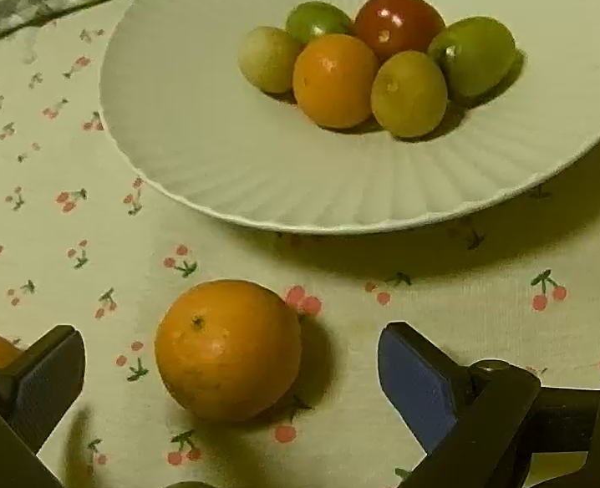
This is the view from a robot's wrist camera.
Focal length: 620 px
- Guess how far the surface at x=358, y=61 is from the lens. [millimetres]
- 204 millimetres or so.
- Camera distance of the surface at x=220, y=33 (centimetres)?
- Around 25.4 centimetres.
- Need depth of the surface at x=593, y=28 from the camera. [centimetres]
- 19.3 centimetres or so.
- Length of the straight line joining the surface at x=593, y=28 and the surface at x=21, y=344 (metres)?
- Straight line: 0.240 metres.
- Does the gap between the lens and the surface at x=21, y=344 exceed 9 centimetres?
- yes
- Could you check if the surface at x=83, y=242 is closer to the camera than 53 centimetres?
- yes
